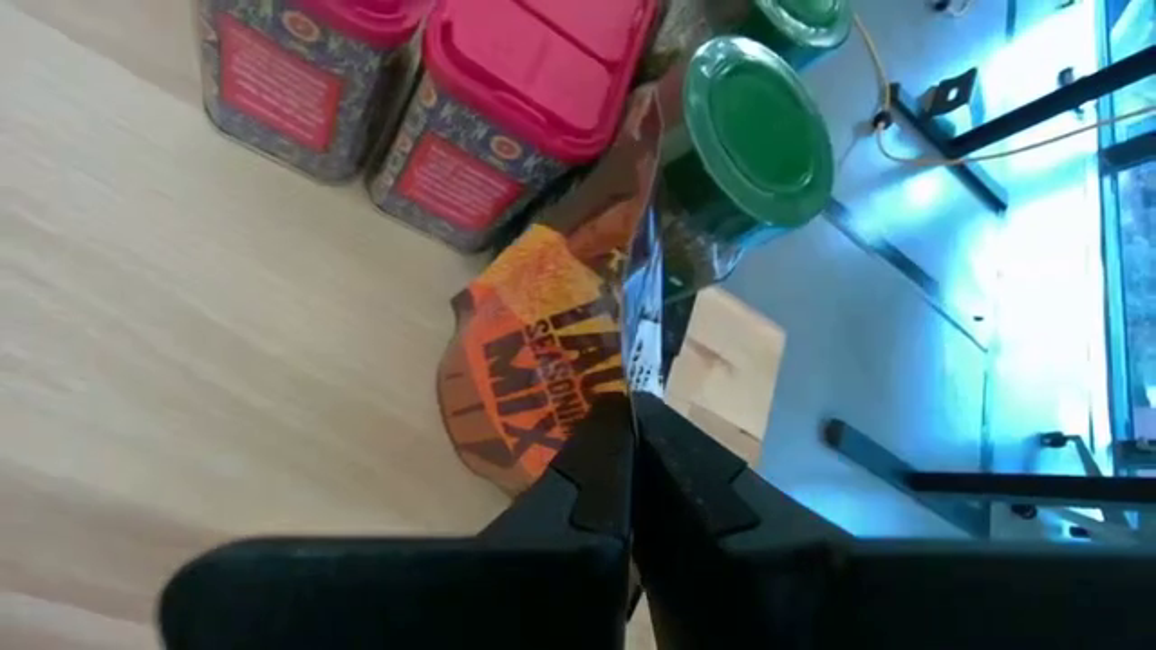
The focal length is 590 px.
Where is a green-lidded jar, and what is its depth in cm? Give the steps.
Location: (748, 168)
Edges: (729, 36), (752, 246)
Span in pixels = √((752 − 729)² + (246 − 36)²) = 211 px
Physical span ≈ 4.5 cm
Depth = focal length × physical span / span in pixels = 590 × 4.5 / 211 = 12.6 cm
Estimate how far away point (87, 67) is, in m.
0.159
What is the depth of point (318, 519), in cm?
16.6
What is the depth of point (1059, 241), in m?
2.577
